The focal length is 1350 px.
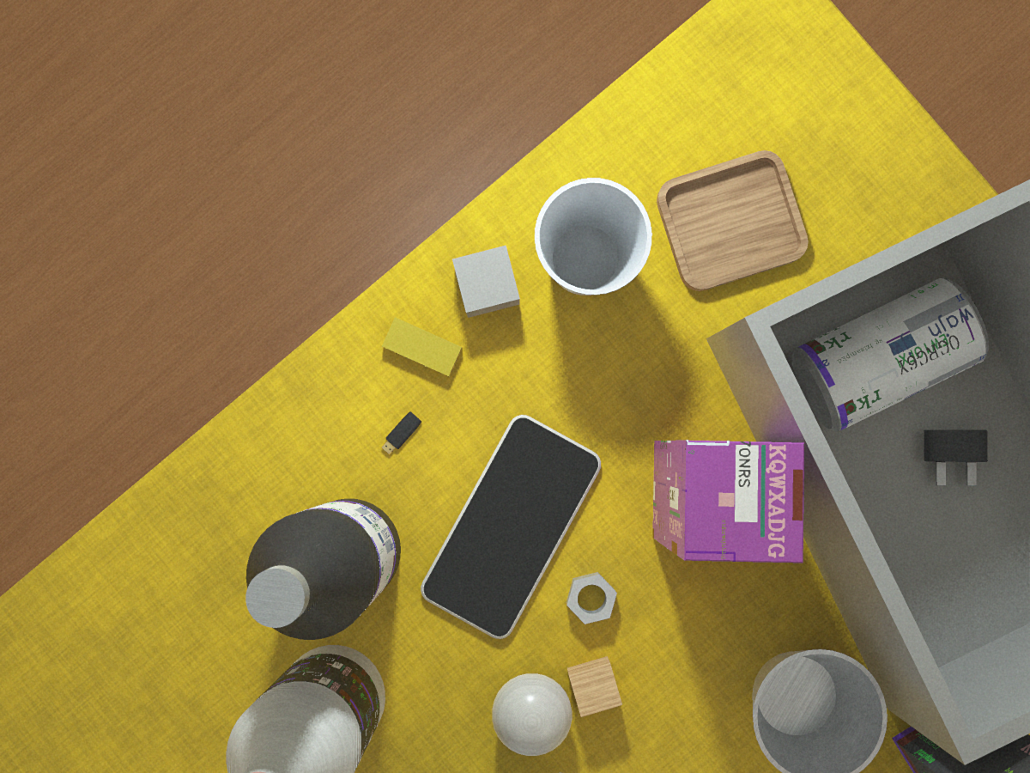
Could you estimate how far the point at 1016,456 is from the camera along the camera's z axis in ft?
3.24

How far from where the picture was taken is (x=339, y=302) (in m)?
1.90

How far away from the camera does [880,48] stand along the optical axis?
6.261 ft

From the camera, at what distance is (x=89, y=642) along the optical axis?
987 millimetres

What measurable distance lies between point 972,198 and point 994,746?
0.40 m

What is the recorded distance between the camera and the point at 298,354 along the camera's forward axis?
995mm

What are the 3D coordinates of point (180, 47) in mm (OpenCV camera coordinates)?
(-472, -479, 1911)

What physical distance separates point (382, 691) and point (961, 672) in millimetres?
409

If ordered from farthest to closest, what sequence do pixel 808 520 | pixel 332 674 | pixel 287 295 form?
pixel 287 295 → pixel 808 520 → pixel 332 674

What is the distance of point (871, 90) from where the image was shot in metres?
1.00

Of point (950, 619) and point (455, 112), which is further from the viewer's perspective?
point (455, 112)

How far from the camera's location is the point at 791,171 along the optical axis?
1.00 m

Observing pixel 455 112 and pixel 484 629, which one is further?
pixel 455 112

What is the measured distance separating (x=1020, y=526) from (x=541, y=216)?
423mm

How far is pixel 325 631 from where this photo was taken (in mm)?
792

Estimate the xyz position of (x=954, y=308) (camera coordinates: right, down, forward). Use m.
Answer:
(0.301, -0.053, 0.928)

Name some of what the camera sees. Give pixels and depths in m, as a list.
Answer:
- ball (531, 715): 0.929 m
- cube (487, 281): 0.958 m

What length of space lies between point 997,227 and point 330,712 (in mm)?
529
